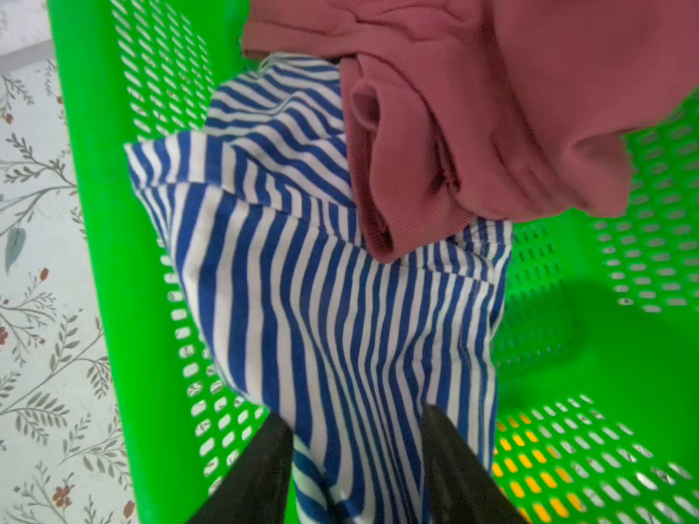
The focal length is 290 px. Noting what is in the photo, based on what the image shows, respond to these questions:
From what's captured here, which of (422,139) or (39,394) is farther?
(39,394)

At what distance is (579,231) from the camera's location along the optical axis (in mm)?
182

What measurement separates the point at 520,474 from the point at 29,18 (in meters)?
0.459

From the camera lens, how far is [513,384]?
0.185 metres

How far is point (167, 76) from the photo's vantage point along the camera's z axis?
154mm

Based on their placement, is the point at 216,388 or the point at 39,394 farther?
the point at 39,394

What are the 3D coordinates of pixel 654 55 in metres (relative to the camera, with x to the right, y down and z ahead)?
(0.112, -0.071, 0.103)

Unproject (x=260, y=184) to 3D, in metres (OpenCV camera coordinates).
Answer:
(-0.031, -0.026, 0.104)

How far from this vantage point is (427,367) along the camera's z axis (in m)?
0.133

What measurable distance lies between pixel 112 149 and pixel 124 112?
1.8 centimetres

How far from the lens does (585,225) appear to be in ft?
0.587

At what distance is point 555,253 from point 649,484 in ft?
0.374

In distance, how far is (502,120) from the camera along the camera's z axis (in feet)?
0.498

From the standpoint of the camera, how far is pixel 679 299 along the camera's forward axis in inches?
5.60

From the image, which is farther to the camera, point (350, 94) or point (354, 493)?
point (350, 94)

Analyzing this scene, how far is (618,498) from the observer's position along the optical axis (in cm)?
11.9

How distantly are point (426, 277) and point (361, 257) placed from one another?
4.0 centimetres
